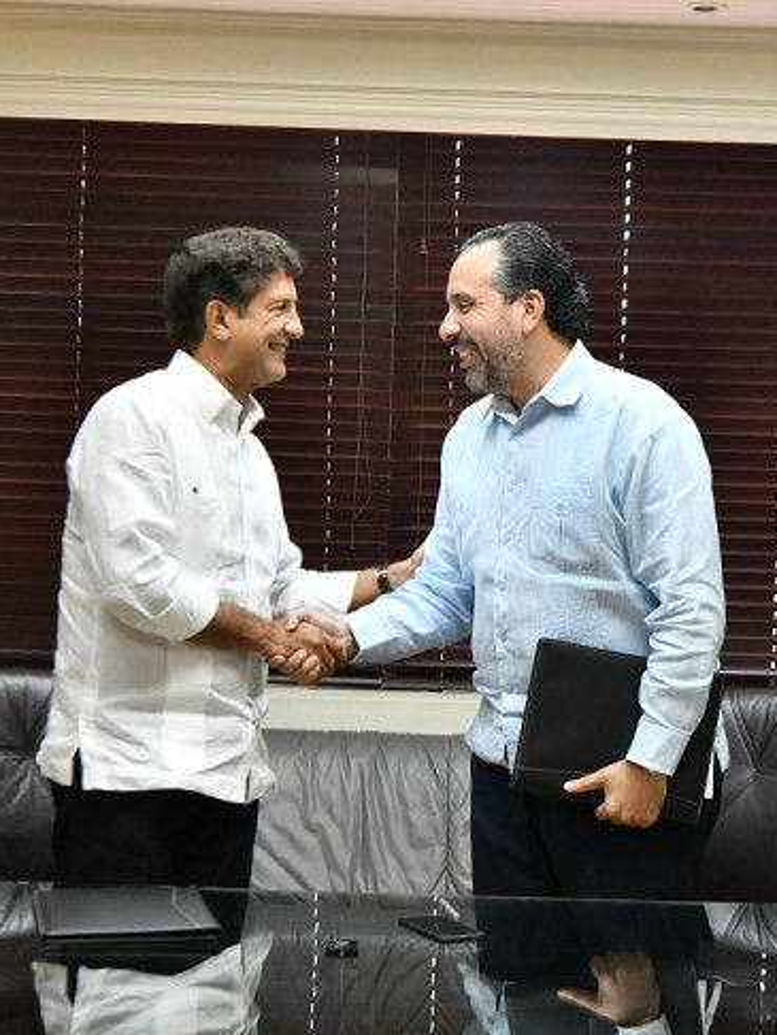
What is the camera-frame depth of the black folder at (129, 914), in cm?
204.3
